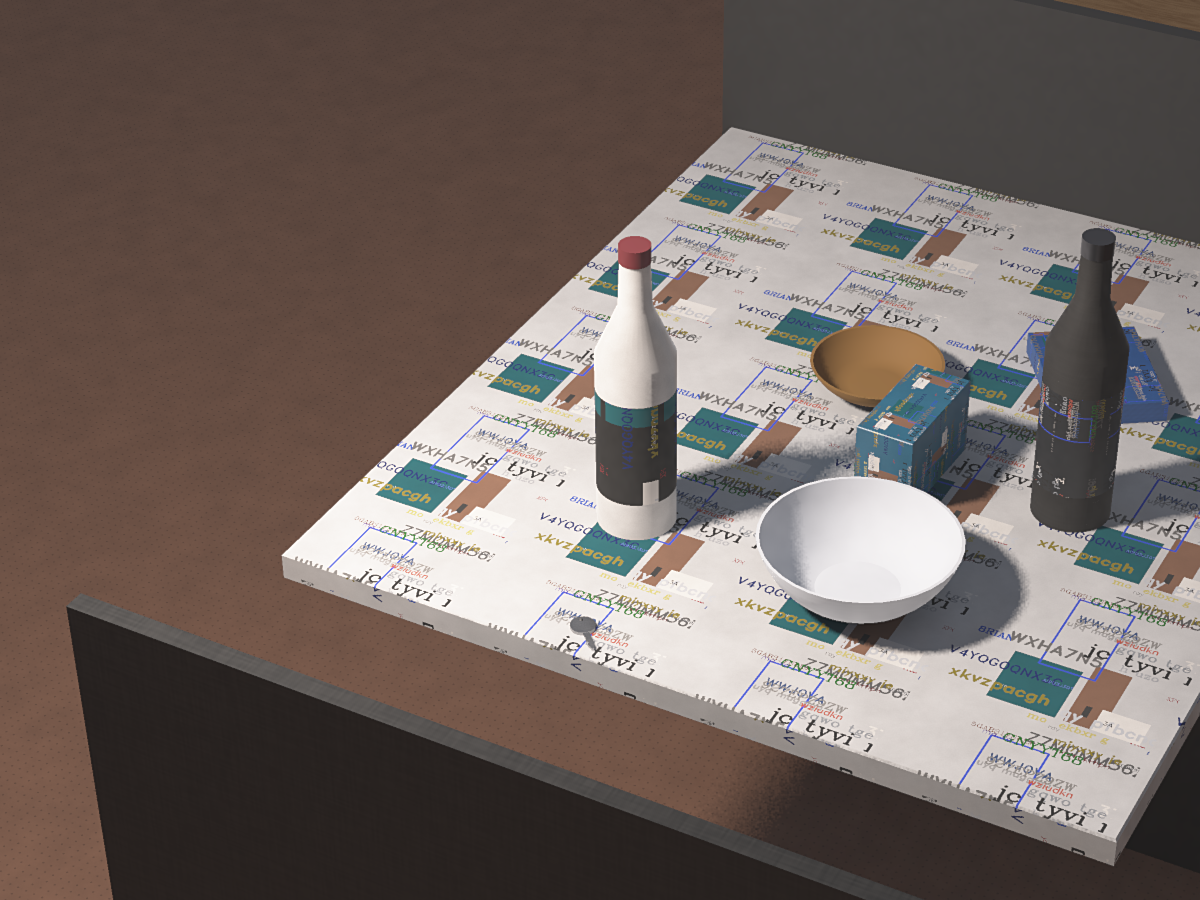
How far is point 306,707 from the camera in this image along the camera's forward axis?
222.4 centimetres

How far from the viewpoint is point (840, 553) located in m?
2.567

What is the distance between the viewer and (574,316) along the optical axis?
291.9 cm

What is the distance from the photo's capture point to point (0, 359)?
4505mm

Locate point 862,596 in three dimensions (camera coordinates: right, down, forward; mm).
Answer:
(239, 134, 2518)

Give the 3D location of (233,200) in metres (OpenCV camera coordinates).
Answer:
(-0.652, -0.444, 4.915)

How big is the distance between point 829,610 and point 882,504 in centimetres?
16.9

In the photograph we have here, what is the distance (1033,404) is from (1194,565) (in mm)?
290

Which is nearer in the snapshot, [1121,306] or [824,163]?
[1121,306]

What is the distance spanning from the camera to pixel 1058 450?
8.376 ft

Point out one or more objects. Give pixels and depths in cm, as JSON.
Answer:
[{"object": "key", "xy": [584, 629], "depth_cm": 248.6}]

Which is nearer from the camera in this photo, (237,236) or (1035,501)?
(1035,501)

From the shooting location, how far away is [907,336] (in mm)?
2828

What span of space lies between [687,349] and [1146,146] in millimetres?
563

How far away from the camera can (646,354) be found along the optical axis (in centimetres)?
248.9

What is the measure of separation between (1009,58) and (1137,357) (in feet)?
1.352

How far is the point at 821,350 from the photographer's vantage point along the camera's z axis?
2.811 m

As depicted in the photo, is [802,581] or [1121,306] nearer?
[802,581]
